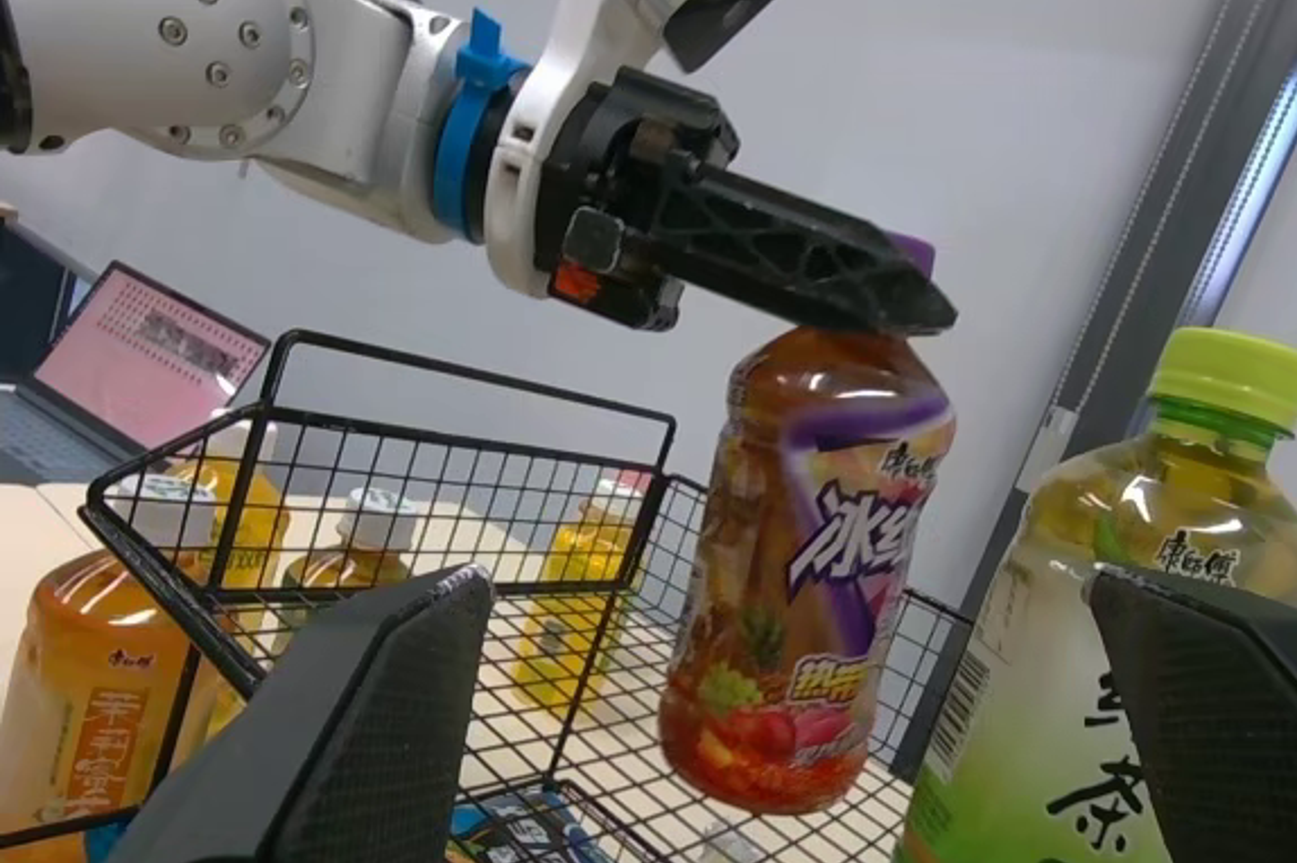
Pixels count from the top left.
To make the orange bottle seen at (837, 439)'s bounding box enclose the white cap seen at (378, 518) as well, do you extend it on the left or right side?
left

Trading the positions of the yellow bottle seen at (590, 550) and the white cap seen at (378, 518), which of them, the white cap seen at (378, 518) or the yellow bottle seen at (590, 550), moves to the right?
the white cap

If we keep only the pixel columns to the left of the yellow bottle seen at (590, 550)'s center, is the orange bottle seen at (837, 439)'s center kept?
no

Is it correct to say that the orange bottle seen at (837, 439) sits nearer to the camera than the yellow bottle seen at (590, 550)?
yes

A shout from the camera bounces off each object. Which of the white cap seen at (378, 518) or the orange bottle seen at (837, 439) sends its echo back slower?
the white cap

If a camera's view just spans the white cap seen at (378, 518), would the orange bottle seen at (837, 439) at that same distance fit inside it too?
no

